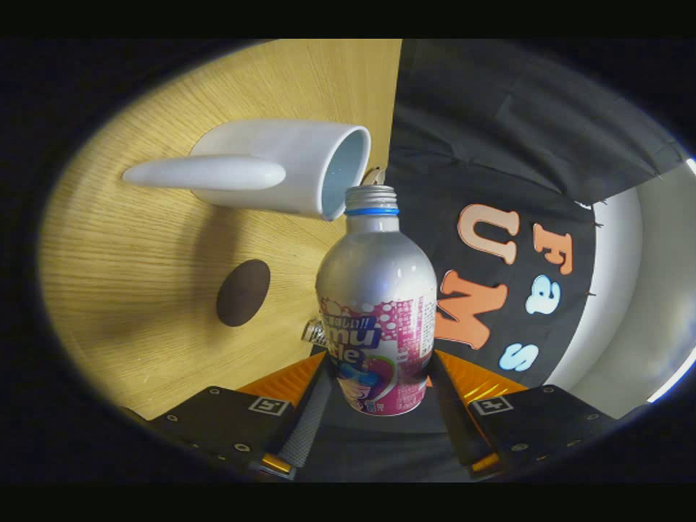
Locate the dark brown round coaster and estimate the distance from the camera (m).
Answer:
[243, 292], 0.288 m
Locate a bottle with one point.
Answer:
[378, 305]
